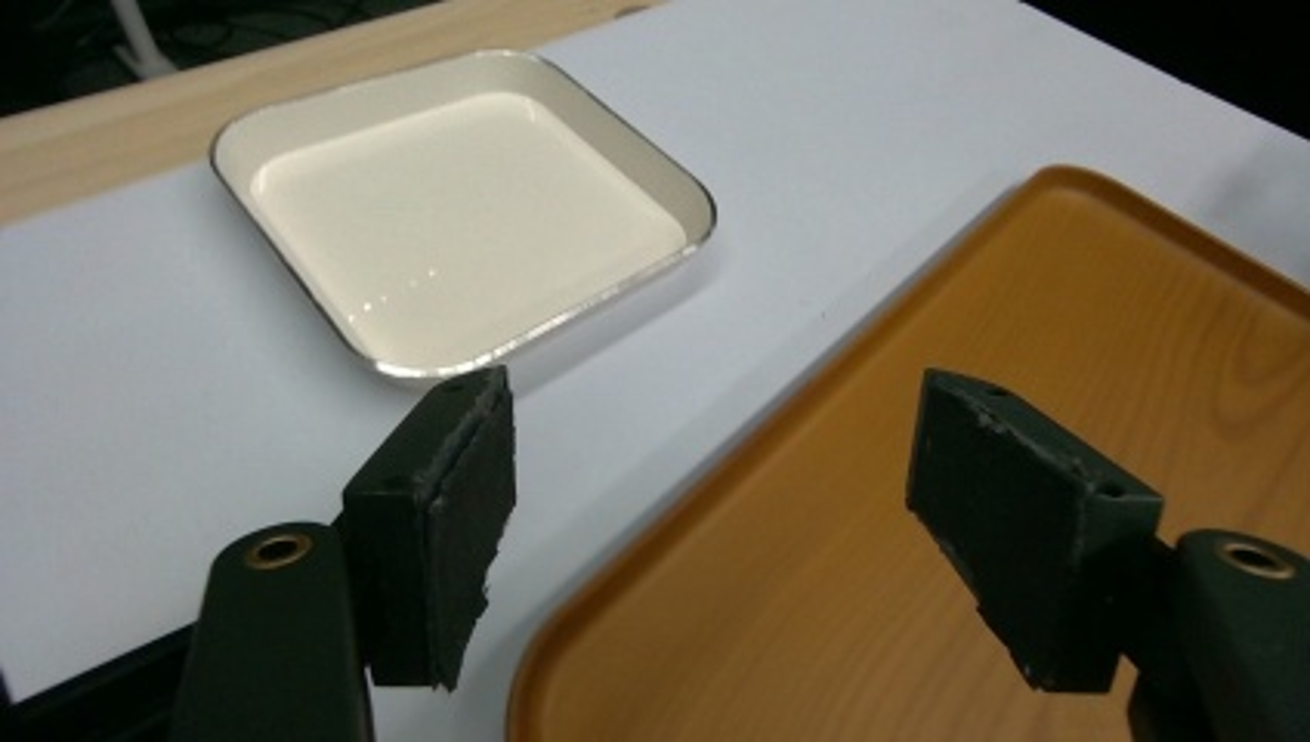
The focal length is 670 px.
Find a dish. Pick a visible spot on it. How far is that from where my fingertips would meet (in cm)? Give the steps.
Where the fingertips would meet: at (712, 415), depth ≈ 11.4 cm
Dish: at (464, 211), depth ≈ 27.5 cm
Forward = object depth − fingertip depth = 27.5 − 11.4 = 16.1 cm
Right of the fingertips ≈ -8.8 cm
Down from the fingertips ≈ -7.3 cm
Total distance = √(forward² + right² + down²) = √(16.1² + (-8.8)² + (-7.3)²) = 19.7 cm
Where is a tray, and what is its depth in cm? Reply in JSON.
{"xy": [1082, 292], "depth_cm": 30.1}
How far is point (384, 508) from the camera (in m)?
0.068
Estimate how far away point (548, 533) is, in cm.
20.1
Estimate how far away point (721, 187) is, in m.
0.312
